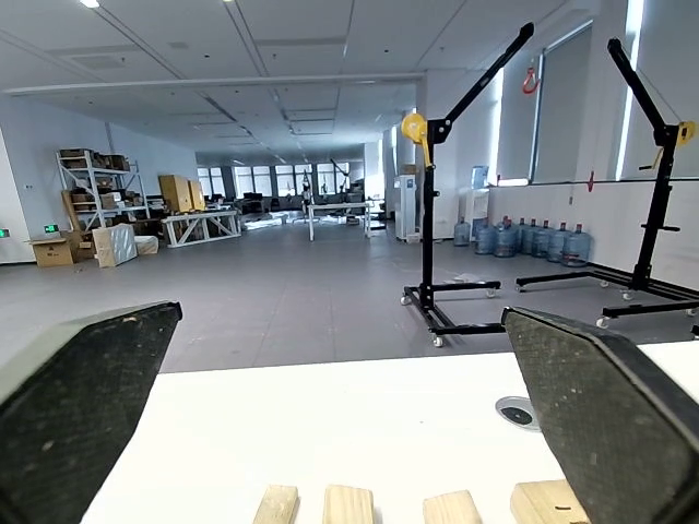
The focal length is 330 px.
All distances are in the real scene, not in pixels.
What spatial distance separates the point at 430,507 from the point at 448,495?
17 mm

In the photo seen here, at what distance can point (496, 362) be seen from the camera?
462mm

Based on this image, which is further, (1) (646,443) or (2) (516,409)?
(2) (516,409)

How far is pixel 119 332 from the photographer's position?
0.233ft

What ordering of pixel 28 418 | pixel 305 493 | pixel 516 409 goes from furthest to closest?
pixel 516 409 > pixel 305 493 > pixel 28 418

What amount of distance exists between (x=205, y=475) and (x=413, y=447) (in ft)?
0.632

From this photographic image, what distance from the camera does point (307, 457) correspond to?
0.314m

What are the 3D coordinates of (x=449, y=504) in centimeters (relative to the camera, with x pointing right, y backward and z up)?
(7.2, -23.9, -15.8)

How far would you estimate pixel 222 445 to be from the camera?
1.099 ft

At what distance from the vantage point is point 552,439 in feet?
0.243

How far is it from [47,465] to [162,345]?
3.9 cm

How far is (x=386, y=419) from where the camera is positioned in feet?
1.179

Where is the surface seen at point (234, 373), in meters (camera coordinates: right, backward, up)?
(-0.161, -0.464, -0.123)

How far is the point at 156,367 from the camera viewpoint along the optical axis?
3.34 inches

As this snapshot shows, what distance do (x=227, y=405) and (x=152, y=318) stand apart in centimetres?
35.7

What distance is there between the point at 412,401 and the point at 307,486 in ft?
0.513

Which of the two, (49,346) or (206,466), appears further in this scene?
(206,466)

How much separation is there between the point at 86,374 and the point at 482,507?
11.54 inches

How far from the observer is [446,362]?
0.465 metres

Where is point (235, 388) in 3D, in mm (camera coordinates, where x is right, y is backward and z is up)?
(-148, -431, -133)

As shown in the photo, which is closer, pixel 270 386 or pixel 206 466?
pixel 206 466

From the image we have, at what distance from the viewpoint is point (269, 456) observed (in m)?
0.318

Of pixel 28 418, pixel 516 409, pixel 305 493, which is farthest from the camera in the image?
pixel 516 409
